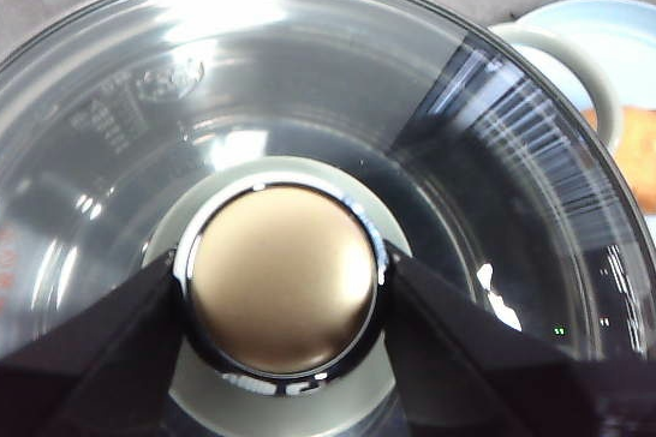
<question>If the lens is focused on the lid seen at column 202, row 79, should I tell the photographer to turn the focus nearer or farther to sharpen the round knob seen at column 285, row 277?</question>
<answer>Nearer</answer>
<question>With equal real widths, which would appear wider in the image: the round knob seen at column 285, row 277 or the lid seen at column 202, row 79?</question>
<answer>The round knob</answer>
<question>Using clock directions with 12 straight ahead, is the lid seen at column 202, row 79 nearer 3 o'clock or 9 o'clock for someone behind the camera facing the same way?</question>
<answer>9 o'clock</answer>
